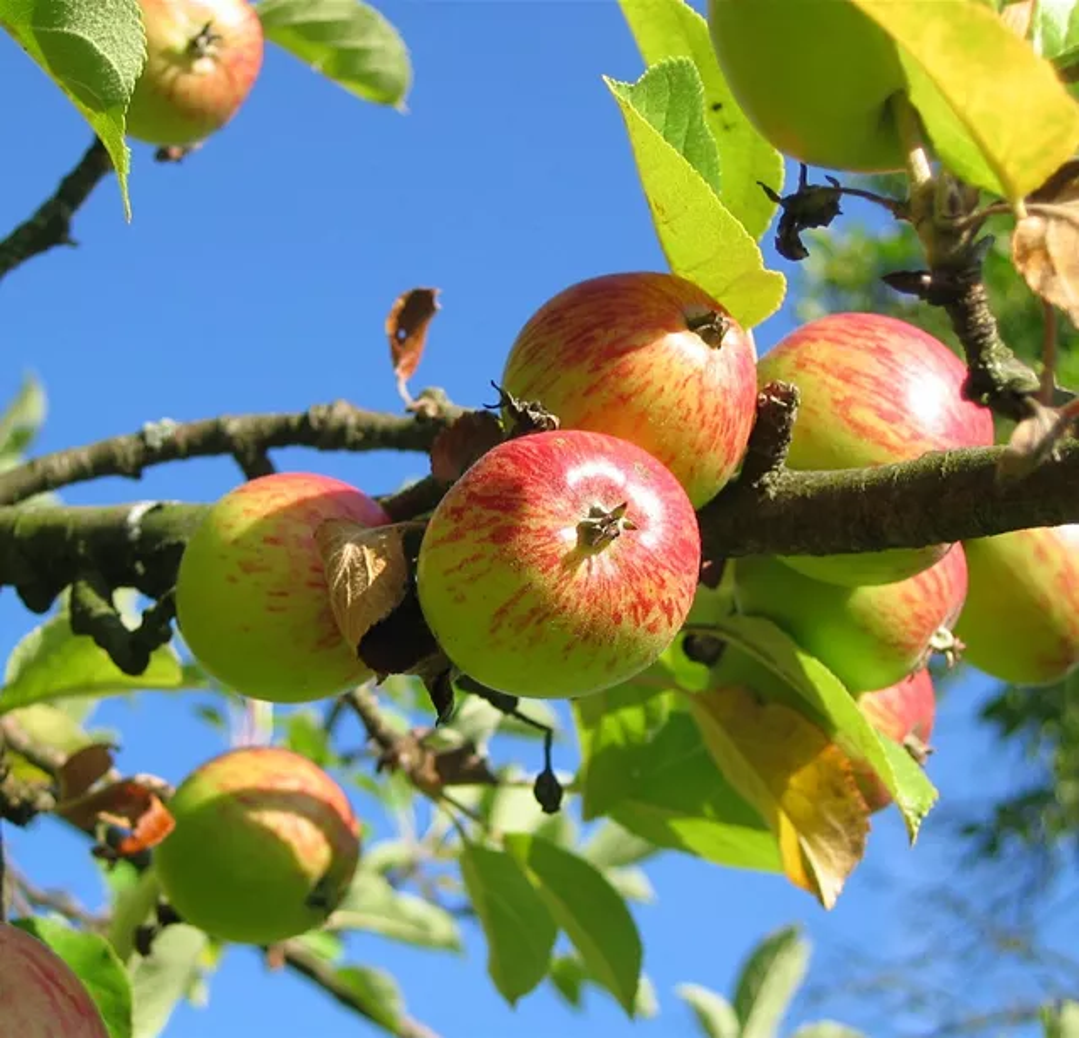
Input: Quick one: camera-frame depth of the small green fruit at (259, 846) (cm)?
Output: 68.6 centimetres
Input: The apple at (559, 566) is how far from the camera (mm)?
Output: 465 millimetres
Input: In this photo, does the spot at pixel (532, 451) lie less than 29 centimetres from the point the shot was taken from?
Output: no
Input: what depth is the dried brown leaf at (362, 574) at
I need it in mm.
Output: 498 millimetres
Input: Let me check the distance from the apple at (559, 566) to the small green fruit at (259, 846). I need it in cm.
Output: 25.9 centimetres
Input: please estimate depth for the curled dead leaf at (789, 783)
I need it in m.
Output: 0.609 metres
